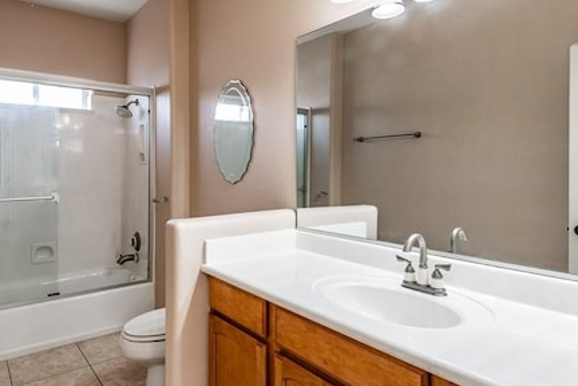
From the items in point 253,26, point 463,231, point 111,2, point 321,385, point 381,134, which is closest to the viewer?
point 321,385

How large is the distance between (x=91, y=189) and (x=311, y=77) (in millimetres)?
2299

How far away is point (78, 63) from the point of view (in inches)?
133

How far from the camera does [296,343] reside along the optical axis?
46.8 inches

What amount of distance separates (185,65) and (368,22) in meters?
1.68

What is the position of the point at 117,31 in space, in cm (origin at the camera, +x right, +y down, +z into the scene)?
(-171, -159, 356)

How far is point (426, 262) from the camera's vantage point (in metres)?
1.33

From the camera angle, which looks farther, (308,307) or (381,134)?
(381,134)

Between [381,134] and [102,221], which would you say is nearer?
[381,134]

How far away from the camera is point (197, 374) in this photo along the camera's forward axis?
158 cm

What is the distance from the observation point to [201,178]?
275 cm

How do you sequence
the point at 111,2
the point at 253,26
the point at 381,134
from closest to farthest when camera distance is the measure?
the point at 381,134, the point at 253,26, the point at 111,2

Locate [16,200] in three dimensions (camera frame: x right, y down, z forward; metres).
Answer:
(-2.13, 0.06, 2.75)

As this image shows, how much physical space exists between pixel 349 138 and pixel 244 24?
1115 millimetres

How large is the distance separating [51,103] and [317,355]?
2893 millimetres

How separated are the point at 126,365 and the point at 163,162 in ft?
4.85

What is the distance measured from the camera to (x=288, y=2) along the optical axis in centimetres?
201

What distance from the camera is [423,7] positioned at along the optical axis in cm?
148

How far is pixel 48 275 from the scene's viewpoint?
9.50 feet

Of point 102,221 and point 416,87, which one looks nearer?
point 416,87

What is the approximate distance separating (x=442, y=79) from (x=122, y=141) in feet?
8.97

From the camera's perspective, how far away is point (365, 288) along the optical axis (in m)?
1.39

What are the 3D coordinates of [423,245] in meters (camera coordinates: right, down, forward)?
(0.44, 0.18, 1.32)
